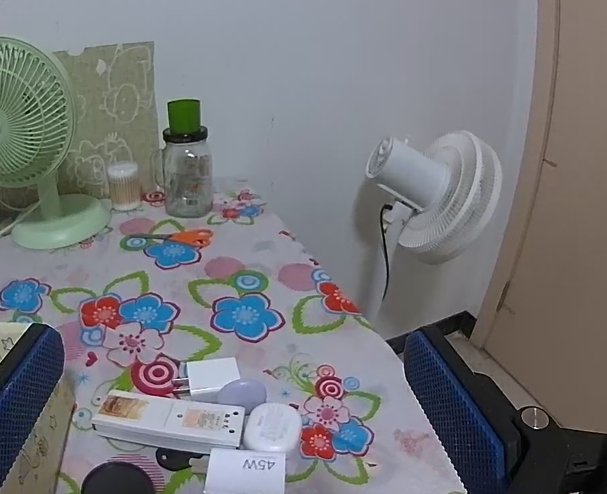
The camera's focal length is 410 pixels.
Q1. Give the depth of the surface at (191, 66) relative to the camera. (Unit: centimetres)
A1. 66.4

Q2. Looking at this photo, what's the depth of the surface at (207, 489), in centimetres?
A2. 24.4

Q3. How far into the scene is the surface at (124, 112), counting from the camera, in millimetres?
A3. 652

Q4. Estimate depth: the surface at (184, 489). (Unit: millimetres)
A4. 264

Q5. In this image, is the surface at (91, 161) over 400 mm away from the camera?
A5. Yep

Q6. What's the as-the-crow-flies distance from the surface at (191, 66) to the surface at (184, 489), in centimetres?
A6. 65.6

